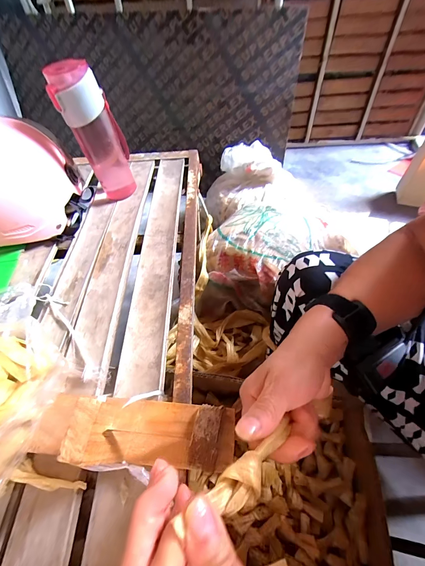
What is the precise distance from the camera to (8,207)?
1.353ft

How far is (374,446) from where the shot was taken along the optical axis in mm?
571

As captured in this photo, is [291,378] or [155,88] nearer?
[291,378]

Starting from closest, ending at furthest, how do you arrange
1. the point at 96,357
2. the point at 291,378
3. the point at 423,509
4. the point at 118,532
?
the point at 291,378
the point at 118,532
the point at 96,357
the point at 423,509

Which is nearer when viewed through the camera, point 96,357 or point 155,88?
point 96,357

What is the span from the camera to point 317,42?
4.487 feet

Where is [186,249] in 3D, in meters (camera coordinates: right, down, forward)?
(-0.045, -0.058, 0.463)

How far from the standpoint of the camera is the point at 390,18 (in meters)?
1.48

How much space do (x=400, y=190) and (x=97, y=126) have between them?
1.31 metres

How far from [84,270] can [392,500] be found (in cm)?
76.7

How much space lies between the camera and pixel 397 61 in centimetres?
160.6

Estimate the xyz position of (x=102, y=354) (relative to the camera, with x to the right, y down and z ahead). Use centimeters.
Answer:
(-14.4, 9.3, 34.7)

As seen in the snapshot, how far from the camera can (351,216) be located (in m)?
1.19

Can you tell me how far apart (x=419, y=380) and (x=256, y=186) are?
82.6 cm

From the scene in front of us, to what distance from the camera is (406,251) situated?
0.925 feet

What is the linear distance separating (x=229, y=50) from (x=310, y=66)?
731 mm

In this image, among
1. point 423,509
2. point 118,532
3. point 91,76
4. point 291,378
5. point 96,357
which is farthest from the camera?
point 423,509

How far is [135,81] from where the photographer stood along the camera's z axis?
3.542 feet

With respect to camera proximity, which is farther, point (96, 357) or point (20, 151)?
point (20, 151)

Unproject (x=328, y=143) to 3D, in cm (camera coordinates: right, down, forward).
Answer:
(72.8, -87.3, 166.0)

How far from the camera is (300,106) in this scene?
1.51m

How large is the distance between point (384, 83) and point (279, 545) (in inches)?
87.75

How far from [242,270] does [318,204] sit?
0.83 metres
